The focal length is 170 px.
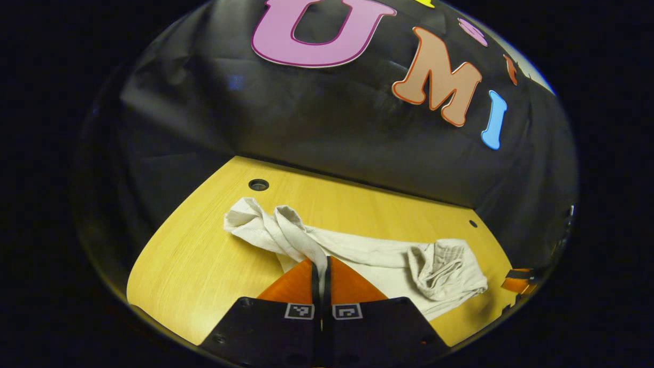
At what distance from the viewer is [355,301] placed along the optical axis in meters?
0.075

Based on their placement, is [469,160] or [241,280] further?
[469,160]

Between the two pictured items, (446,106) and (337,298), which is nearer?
(337,298)

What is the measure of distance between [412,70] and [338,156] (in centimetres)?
34.2

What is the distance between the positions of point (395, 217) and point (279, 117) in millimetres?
421

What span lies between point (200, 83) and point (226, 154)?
0.255 meters

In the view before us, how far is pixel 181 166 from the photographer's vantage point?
1.324 feet

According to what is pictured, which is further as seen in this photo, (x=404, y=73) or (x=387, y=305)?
(x=404, y=73)

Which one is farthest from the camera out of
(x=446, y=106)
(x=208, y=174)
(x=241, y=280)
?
(x=208, y=174)

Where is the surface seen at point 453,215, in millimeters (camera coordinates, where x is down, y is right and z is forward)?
(138, 498, 528)

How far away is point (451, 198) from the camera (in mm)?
579

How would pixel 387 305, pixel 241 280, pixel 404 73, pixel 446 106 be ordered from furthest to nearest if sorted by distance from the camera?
pixel 446 106 > pixel 404 73 > pixel 241 280 > pixel 387 305

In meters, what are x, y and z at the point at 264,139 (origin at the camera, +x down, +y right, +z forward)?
(-0.133, -0.165, 0.419)

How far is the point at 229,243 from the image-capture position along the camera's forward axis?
9.34 inches

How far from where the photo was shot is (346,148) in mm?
451

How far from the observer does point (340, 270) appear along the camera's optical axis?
0.114m

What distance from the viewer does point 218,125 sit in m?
0.366

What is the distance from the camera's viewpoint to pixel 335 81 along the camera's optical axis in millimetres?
321

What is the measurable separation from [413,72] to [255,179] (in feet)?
1.707

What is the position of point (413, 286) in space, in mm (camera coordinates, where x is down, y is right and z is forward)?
(213, 159, 229)

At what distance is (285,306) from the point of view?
6.4 cm

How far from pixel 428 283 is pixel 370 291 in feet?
0.840

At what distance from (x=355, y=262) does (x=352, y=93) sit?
40.1cm
